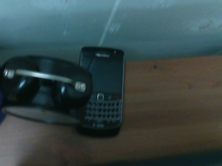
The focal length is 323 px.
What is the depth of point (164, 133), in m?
0.430
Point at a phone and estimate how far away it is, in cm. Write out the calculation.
Location: (102, 89)
Edge pixels: (99, 129), (102, 47)
Size in pixels = √((102 - 99)² + (129 - 47)²) = 82 px
Physical size ≈ 10.7 cm
Distance from the camera = focal length · physical size / size in pixels = 323 · 10.7 / 82 = 42.1 cm
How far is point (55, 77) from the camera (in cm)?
29.2
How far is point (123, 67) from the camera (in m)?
0.427
